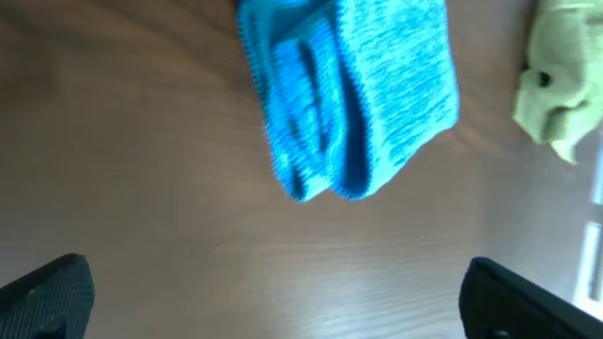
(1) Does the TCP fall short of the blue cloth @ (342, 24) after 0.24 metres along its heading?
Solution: no
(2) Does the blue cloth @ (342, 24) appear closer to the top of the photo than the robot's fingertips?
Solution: yes
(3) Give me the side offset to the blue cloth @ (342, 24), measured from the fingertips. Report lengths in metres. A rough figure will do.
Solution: right: 0.03 metres
